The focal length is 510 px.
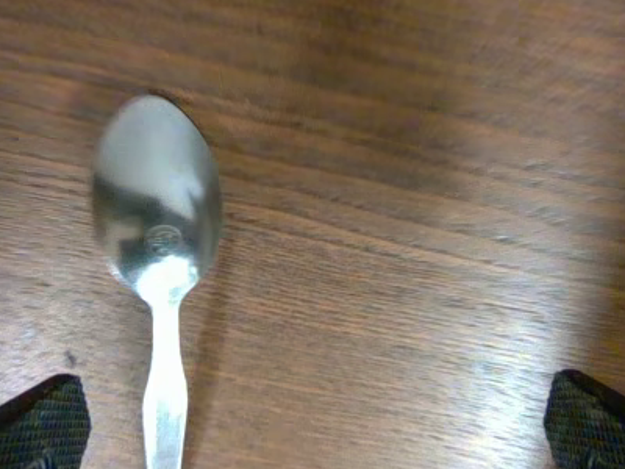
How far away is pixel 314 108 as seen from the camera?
0.353 feet

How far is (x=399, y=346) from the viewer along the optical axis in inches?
5.17

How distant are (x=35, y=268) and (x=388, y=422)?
0.102 meters

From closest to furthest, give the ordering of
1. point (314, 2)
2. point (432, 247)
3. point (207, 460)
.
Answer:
point (314, 2) → point (432, 247) → point (207, 460)

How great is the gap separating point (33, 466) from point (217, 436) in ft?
0.238

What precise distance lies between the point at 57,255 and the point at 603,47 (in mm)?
132

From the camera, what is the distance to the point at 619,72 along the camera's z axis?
101 mm

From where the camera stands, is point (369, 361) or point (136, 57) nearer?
point (136, 57)

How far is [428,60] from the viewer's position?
0.102m

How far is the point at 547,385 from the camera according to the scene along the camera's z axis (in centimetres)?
13.4

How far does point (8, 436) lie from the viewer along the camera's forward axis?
7.4cm

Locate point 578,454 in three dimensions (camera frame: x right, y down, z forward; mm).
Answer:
(45, 37, 85)

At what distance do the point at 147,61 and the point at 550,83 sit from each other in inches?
3.30

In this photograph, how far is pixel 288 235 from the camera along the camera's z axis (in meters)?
0.120

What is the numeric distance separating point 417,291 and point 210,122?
6.3 cm

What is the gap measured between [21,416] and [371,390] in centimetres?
8.6

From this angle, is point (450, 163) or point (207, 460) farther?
point (207, 460)

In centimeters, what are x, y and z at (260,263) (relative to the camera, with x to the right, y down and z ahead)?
(-1.3, 0.7, 12.4)

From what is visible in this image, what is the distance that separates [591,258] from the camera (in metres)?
0.118

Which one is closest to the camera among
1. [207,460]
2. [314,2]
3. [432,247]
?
[314,2]

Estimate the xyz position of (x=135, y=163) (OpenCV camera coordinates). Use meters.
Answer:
(-0.038, -0.015, 0.108)

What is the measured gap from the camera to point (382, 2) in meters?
0.098

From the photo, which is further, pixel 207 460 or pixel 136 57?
pixel 207 460
